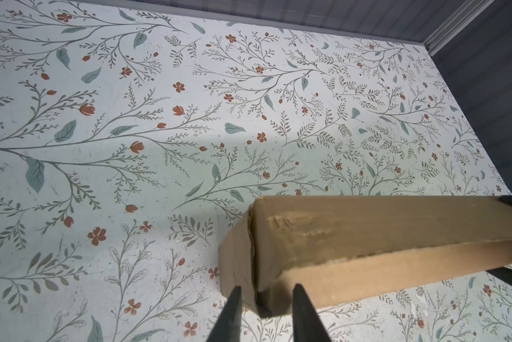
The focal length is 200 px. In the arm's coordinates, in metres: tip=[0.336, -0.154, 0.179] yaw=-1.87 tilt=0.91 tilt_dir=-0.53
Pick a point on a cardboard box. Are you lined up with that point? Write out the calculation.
Cardboard box: pixel (454, 239)
Spot straight below the gripper: (265, 298)
Error right in the image: about 0.129 m
Error up in the image: about 0.029 m
Image right, in the arm's axes = (cos(yaw), sin(yaw)) = (cos(-1.87), sin(-1.87)) = (-0.295, -0.956)
Image up, in the arm's axes = (-sin(yaw), cos(yaw)) = (0.956, -0.295)
Move = error right * image right + error up * image up = 0.129 * (-0.295, -0.956) + 0.029 * (0.956, -0.295) = (-0.010, -0.132) m
Goal = tip + move = (0.336, -0.154) + (-0.010, -0.132) = (0.326, -0.286) m
Distance to move = sqrt((-0.010)^2 + (-0.132)^2) = 0.132 m
Lined up (within 0.02 m)? 0.132 >= 0.02, so no
